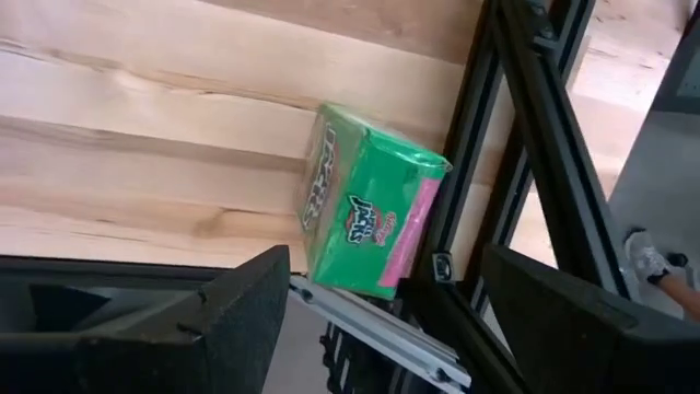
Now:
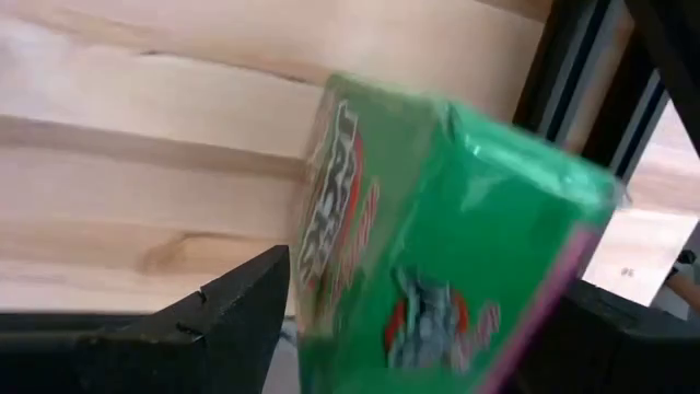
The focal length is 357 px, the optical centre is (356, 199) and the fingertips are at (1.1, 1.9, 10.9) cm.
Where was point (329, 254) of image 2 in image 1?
[322, 204]
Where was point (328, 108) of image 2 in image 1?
[320, 126]
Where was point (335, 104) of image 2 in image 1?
[324, 123]
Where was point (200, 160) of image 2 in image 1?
[238, 160]
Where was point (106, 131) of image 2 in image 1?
[179, 142]
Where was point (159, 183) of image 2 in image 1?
[209, 175]
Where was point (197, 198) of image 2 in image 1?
[233, 185]
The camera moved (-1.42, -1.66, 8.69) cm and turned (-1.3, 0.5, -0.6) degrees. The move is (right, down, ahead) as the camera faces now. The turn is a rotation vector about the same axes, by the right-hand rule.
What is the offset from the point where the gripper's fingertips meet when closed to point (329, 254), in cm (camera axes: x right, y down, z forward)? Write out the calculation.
In image 1: (322, 204)
Lens distortion: small
With the camera's turn undone = (322, 204) rotated by (1.3, -0.5, 0.6) degrees = (319, 196)
Disparity in y = 196 − 254 = -58 px
Pixels from centre = 196 − 199 = -3 px
Depth = (focal length × move down − pixels from centre × move ahead) ÷ disparity = (357 × (-1.66) − (-3) × 8.69) ÷ (-58) = (-592.62 − (-26.07)) ÷ (-58) = -566.55 ÷ (-58) = 9.8 cm
Right of the camera = (x − centre x) × depth ÷ focal length = (329 − 356) × 9.8 ÷ 357 = -0.7 cm
Down from the camera = (y − centre y) × depth ÷ focal length = (254 − 199) × 9.8 ÷ 357 = 1.5 cm
From the fingertips = (right, down, depth) − fingertips = (-0.7, 1.5, 9.8) − (1.1, 1.9, 10.9) = (-1.8, -0.4, -1.1) cm
Would the fingertips close on that exact spot? yes
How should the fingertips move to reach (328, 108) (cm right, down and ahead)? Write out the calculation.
In image 1: (320, 126)
Lens distortion: small
With the camera's turn undone = (320, 126) rotated by (1.3, -0.5, 0.6) degrees = (317, 117)
Disparity in x = 317 − 328 = -11 px
Pixels from centre = 317 − 356 = -39 px
Depth = (focal length × move right − pixels from centre × move ahead) ÷ disparity = (357 × (-1.42) − (-39) × 8.69) ÷ (-11) = (-506.94 − (-338.91)) ÷ (-11) = -168.03 ÷ (-11) = 15.3 cm
Right of the camera = (x − centre x) × depth ÷ focal length = (328 − 356) × 15.3 ÷ 357 = -1.2 cm
Down from the camera = (y − centre y) × depth ÷ focal length = (108 − 199) × 15.3 ÷ 357 = -3.9 cm
From the fingertips = (right, down, depth) − fingertips = (-1.2, -3.9, 15.3) − (1.1, 1.9, 10.9) = (-2.3, -5.8, 4.4) cm
Would the fingertips close on that exact spot? no
